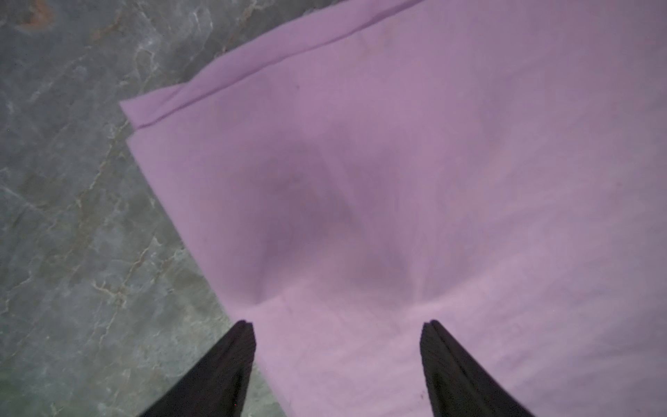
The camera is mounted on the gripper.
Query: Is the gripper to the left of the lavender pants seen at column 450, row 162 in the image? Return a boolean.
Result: True
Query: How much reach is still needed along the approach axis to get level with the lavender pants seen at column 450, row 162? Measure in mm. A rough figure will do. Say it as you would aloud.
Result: Forty-four millimetres
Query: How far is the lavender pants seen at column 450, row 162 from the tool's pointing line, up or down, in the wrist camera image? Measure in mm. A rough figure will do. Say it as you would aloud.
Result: Up: fifty-six millimetres
